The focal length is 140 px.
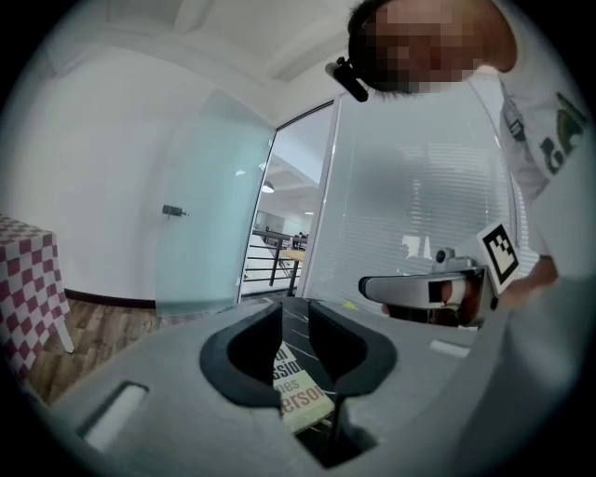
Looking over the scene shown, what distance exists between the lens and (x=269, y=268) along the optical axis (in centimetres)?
225.4

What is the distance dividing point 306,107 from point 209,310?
247.4 cm

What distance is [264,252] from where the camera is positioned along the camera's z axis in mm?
2180

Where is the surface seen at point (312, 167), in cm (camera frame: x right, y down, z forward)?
(23.7, -118.3, 223.1)

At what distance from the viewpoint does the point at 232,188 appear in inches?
52.12

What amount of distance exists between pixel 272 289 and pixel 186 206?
1.816 metres

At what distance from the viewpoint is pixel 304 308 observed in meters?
0.581

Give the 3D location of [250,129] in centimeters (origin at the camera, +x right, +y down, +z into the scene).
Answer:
(-54.6, -121.0, 131.8)

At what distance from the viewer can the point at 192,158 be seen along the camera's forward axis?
38.73 inches

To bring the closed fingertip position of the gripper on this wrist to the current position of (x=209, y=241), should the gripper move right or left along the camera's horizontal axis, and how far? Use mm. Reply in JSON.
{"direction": "left", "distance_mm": 874}

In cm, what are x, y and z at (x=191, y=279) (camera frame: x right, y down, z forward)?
(-103.3, 41.6, 113.6)

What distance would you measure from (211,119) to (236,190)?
77.4 cm

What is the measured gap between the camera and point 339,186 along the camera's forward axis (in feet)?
2.836

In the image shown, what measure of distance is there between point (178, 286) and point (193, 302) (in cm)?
24.0

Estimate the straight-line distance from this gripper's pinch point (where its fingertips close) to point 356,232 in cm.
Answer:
73.0

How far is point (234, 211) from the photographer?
1.387 m

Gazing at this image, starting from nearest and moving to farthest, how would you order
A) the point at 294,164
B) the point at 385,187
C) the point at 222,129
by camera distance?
1. the point at 385,187
2. the point at 222,129
3. the point at 294,164

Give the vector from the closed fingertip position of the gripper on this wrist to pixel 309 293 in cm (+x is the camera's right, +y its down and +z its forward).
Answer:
(6.6, 32.5, 78.2)

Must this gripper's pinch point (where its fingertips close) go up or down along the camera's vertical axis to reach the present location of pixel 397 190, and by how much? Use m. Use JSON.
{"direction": "up", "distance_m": 0.299}

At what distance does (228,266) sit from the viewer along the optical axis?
56.21 inches

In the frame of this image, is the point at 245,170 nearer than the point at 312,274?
No

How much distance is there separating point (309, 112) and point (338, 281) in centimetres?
166.4

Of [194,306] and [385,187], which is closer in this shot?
[385,187]

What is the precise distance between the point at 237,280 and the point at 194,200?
98.8 cm

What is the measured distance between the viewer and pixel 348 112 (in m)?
0.870

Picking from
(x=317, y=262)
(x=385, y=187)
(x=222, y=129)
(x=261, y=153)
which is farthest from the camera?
(x=261, y=153)
